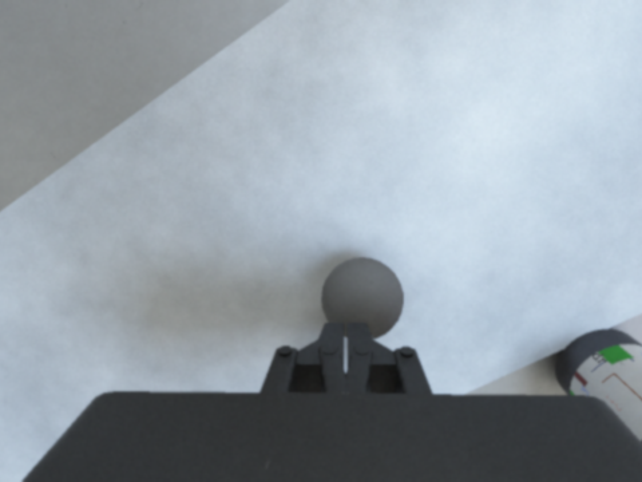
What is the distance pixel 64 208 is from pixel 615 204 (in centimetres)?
27.6

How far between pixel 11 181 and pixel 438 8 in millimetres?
218

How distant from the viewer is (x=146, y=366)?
0.705 feet

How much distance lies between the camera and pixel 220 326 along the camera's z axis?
0.20 metres

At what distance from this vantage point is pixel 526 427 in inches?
2.74

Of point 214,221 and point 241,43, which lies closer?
point 241,43

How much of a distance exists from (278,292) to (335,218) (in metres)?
0.05

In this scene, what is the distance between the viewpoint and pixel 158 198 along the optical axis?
0.595 ft

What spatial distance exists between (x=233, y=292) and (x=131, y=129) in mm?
94

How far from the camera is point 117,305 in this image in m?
0.20

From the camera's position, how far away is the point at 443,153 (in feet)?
0.55

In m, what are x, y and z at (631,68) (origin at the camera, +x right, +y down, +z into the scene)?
(0.138, -0.076, 0.152)

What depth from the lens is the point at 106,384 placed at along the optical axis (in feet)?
0.72

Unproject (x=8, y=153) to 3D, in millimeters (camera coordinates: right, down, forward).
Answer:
(-152, -43, 181)

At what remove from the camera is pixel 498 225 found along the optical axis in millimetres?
177
